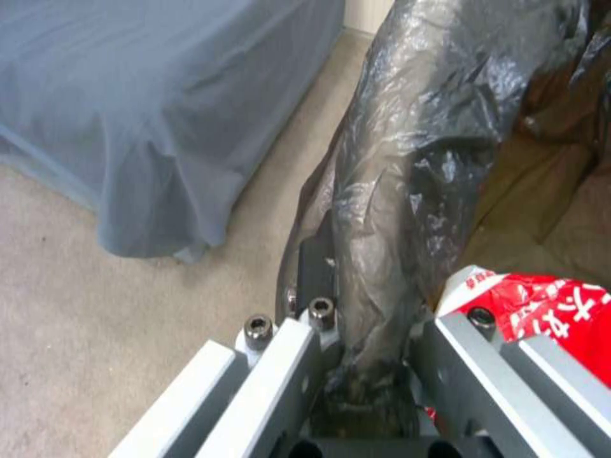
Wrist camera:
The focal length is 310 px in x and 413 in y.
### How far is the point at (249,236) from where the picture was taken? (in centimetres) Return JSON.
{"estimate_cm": 60.4}

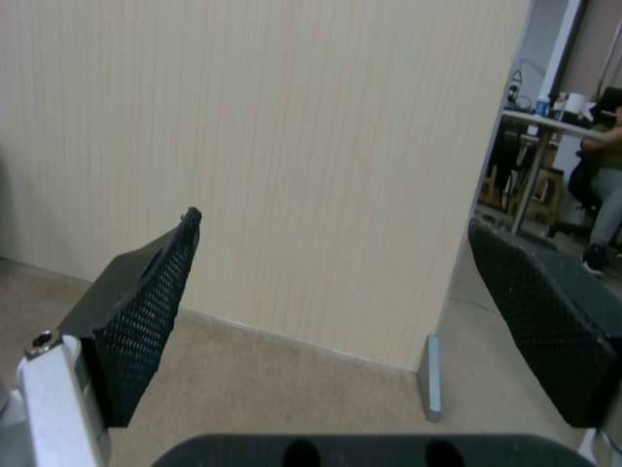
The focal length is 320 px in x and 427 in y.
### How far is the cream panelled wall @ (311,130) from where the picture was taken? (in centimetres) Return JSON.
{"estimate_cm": 77.7}

